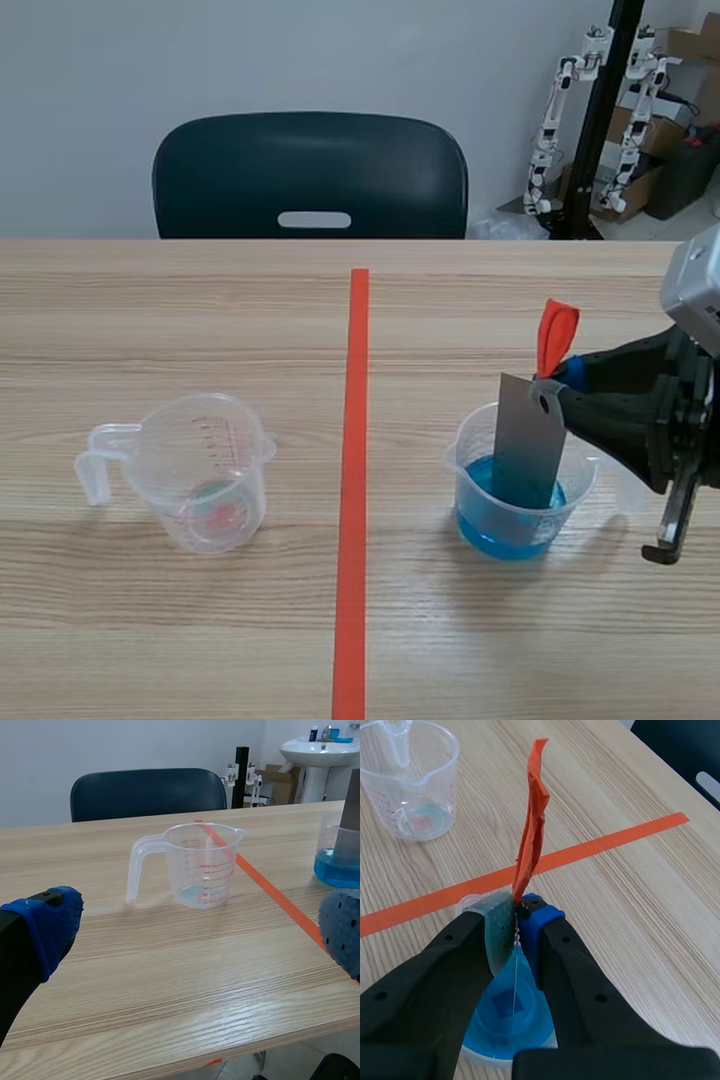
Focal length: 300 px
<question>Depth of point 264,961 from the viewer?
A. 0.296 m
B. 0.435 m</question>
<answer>A.</answer>
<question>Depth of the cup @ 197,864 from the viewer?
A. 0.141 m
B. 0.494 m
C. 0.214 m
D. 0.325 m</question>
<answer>D.</answer>
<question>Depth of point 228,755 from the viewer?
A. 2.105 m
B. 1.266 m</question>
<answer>A.</answer>
